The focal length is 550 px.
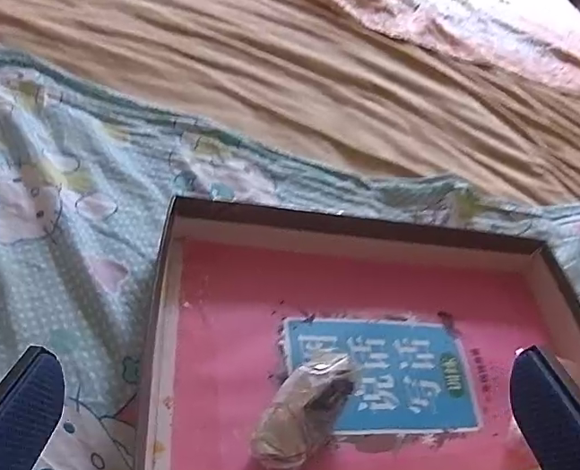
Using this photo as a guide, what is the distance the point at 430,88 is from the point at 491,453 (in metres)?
0.491

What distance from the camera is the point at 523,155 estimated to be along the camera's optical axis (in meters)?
0.604

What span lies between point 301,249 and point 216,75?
0.881ft

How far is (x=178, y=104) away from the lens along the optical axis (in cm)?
52.1

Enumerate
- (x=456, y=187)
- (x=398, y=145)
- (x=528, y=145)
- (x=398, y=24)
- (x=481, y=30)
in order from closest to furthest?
(x=456, y=187), (x=398, y=145), (x=528, y=145), (x=398, y=24), (x=481, y=30)

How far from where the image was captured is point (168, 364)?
309 millimetres

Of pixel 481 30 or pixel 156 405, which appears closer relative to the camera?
pixel 156 405

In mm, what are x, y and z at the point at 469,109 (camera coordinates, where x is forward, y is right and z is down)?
(656, 226, -156)

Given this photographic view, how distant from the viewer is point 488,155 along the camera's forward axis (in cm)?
59.3

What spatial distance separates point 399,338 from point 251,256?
4.61 inches

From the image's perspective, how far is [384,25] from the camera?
2.559ft

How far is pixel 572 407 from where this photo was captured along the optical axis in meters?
0.087

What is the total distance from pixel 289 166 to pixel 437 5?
671 millimetres

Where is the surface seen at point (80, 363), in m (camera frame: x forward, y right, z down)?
(0.290, -0.118, 0.074)

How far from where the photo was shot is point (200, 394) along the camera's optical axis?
0.300 metres

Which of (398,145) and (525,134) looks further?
(525,134)

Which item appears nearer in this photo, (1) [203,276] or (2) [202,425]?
(2) [202,425]

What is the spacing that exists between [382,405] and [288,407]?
7.2 centimetres

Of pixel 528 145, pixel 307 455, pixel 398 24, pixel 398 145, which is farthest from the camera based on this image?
pixel 398 24

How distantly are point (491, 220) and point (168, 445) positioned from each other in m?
0.352

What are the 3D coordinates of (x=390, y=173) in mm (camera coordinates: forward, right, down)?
(518, 96, -58)

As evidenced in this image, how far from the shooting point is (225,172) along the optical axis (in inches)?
17.73

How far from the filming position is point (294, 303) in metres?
0.366
